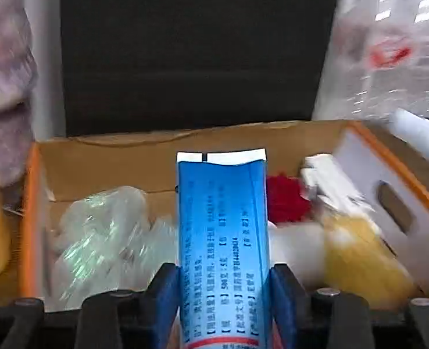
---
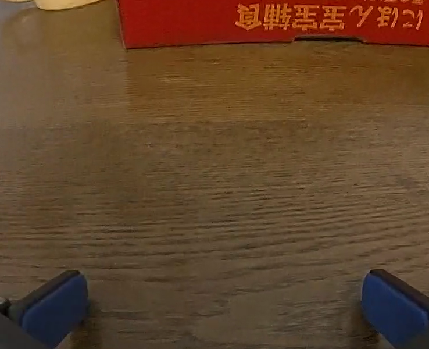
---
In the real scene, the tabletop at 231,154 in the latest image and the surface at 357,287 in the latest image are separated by 94 millimeters, point to point.
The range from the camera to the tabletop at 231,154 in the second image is 218 millimeters.
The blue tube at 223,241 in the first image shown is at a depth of 146 millimeters.
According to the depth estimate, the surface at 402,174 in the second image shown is 204 millimeters from the camera.
